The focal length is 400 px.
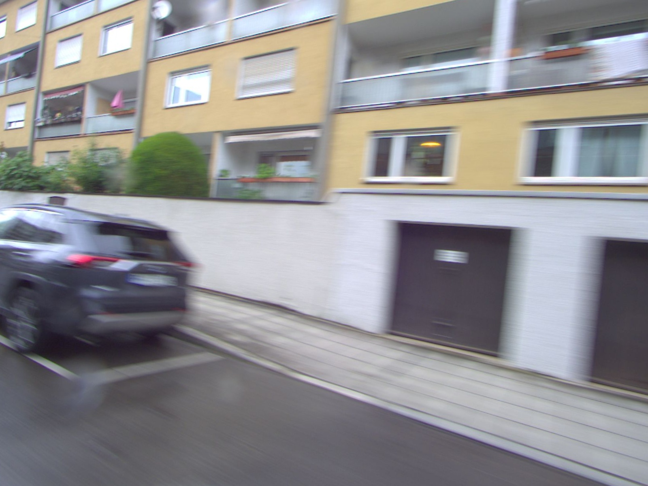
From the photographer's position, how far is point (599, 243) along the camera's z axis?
6079 millimetres

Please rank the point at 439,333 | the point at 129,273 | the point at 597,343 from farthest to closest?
the point at 439,333 → the point at 597,343 → the point at 129,273

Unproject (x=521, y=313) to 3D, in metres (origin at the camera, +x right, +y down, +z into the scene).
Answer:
(3.08, 1.06, 6.29)

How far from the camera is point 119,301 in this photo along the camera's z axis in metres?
4.34

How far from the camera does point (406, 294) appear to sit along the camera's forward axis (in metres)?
7.44

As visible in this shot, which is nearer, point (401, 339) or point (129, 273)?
point (129, 273)

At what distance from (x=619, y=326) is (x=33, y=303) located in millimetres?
7629

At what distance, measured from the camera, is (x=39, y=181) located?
49.0 feet

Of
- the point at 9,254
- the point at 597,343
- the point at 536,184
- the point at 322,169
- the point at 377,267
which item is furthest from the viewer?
the point at 322,169

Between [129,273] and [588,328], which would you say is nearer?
[129,273]

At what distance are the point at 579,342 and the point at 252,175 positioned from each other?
39.4 feet

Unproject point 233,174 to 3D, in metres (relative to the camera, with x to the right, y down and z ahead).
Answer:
(-3.46, -2.50, 15.24)

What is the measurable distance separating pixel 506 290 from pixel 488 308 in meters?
0.40

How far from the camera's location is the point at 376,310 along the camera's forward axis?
294 inches

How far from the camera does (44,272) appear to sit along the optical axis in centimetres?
426

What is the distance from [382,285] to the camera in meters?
7.46

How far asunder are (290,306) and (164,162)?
627cm

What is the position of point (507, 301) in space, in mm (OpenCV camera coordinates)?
(3002, 918, 6605)

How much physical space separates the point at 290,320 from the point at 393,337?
205 centimetres

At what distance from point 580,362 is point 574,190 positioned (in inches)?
170

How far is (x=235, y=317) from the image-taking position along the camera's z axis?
24.6 ft

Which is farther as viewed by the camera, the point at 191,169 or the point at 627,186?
the point at 191,169

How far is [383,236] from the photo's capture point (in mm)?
7499
